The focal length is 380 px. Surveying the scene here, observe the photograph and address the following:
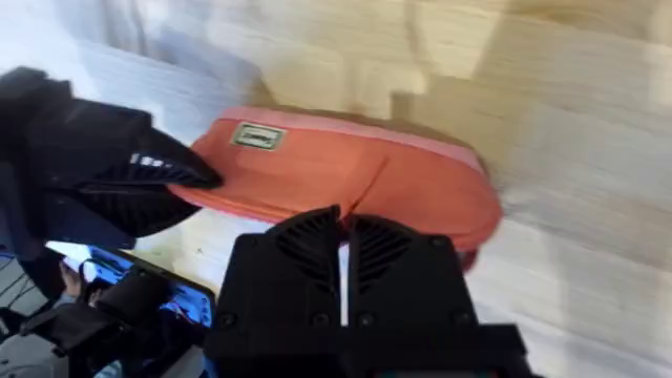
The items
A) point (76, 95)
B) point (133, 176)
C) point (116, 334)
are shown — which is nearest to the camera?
point (133, 176)

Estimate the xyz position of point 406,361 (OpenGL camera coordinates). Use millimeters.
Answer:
(17, -46, -98)

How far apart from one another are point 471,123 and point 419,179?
0.069m

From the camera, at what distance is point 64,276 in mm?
1629

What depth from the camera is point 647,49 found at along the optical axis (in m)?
0.209

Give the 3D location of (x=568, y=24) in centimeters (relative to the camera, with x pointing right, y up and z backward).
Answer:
(12.8, 8.9, -21.6)

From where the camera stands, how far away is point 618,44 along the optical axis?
0.212 metres

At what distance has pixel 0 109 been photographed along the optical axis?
7.69 inches

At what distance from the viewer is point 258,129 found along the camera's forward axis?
280 millimetres

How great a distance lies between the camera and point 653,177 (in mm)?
240

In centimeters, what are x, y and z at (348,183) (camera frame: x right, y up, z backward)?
(0.4, 0.0, -22.4)

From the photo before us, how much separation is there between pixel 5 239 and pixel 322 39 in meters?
0.233

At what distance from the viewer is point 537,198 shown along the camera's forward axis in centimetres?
27.4

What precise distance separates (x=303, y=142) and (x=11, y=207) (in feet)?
0.552

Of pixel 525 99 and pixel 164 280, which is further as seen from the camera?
pixel 164 280

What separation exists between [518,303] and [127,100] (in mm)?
404

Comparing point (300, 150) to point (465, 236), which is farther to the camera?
point (300, 150)

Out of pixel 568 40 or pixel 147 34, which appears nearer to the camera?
pixel 568 40

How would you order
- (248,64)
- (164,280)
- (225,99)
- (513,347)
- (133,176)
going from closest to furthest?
(513,347) < (133,176) < (248,64) < (225,99) < (164,280)

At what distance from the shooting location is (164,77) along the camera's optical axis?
0.339m

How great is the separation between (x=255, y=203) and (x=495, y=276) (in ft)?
0.702

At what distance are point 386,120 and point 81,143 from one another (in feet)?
0.631

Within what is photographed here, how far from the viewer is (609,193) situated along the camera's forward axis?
0.254 metres
